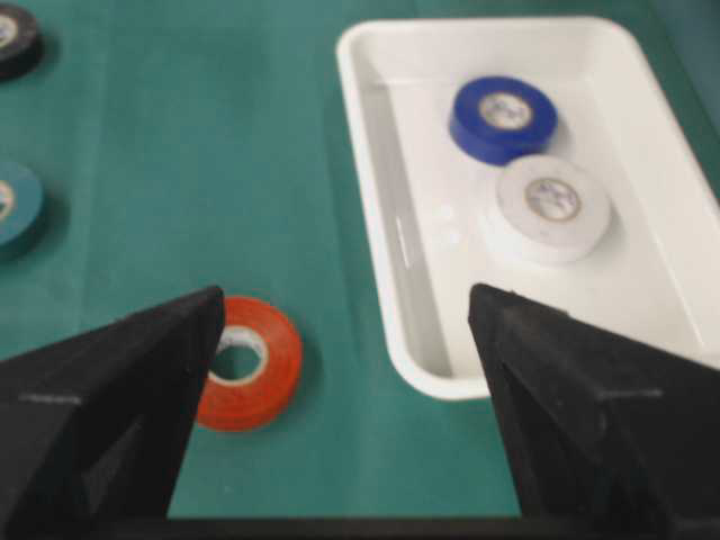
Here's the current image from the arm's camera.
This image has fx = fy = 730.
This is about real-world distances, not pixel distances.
(1) How far do you reckon the point at <215, 225> is from the point at <654, 111>?
Solution: The point at <215, 225> and the point at <654, 111> sit about 31.3 cm from each other.
(2) Find the real distance, not the image one, between the point at <331, 509> and the point at <654, 252>.
Solution: Measured in 3D, the distance from the point at <331, 509> to the point at <654, 252> is 27.4 cm.
(3) Going by depth from the camera, is the point at <331, 509> the nearer one relative to the point at <654, 111>? Answer yes or no.
Solution: yes
(4) What depth would a depth sensor at the camera report for the point at <311, 201>?
Solution: The z-distance from the camera to the point at <311, 201> is 48.8 cm.
(5) Roughly how far is the point at <311, 201> from the point at <302, 300> in the actual scene?
Solution: Measured in 3D, the distance from the point at <311, 201> to the point at <302, 300> is 7.8 cm.
(6) What's the depth of the point at <399, 222> in this frame?
Solution: The camera sees the point at <399, 222> at a depth of 48.2 cm.
